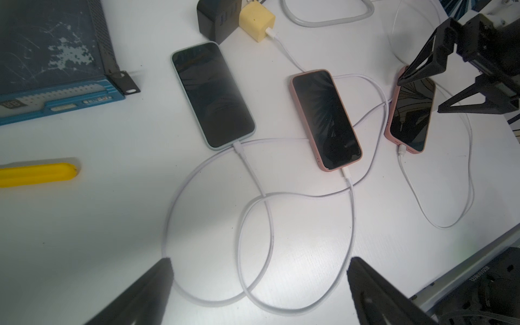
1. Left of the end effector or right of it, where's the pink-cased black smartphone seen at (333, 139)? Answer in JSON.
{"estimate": "right"}
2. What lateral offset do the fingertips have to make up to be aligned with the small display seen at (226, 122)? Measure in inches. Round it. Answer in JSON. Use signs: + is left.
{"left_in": 2}
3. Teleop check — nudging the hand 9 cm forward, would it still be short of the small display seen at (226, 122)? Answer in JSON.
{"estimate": true}
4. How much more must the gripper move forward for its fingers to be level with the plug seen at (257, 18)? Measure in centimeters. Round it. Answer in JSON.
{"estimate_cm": 28}
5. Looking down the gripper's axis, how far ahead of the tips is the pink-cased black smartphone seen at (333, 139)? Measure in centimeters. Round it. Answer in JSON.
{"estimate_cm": 20}
